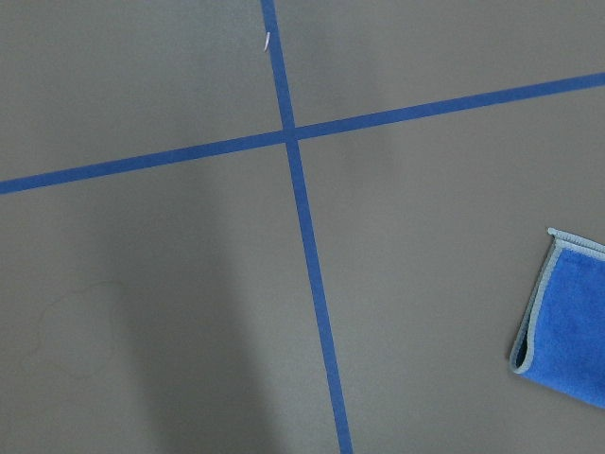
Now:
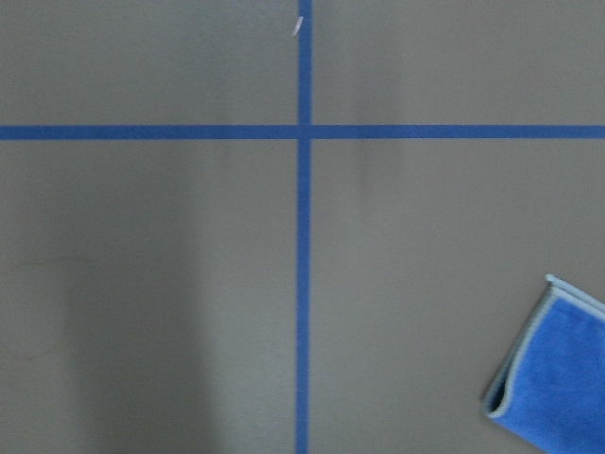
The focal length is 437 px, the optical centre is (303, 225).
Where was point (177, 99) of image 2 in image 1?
[171, 128]
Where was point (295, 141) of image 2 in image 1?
[283, 145]
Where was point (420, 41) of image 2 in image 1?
[383, 31]
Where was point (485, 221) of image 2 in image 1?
[477, 188]
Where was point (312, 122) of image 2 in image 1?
[296, 125]
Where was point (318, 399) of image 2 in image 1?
[347, 382]
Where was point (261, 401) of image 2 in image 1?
[295, 391]
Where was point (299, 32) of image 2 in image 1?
[269, 46]
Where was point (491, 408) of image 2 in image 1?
[516, 364]
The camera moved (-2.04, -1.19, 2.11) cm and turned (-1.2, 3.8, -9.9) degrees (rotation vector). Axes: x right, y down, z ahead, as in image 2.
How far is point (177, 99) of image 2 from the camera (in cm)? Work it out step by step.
In image 1: (171, 128)
Lens distortion: small
With the camera's turn undone = (171, 128) rotated by (1.2, -3.8, 9.9) degrees = (158, 92)
Disparity in x = 158 - 177 = -19 px
Pixels from centre = 158 - 303 = -145 px
Depth = (focal length × move right - pixels from centre × move ahead) / disparity = (437 × (-2.04) - (-145) × 2.11) / (-19) = (-891.48 - (-305.95)) / (-19) = -585.53 / (-19) = 30.8 cm
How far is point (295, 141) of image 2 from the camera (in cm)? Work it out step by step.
In image 1: (283, 145)
Lens distortion: small
With the camera's turn undone = (283, 145) rotated by (1.2, -3.8, 9.9) degrees = (269, 130)
Disparity in x = 269 - 295 = -26 px
Pixels from centre = 269 - 303 = -34 px
Depth = (focal length × move right - pixels from centre × move ahead) / disparity = (437 × (-2.04) - (-34) × 2.11) / (-26) = (-891.48 - (-71.74)) / (-26) = -819.74 / (-26) = 31.5 cm
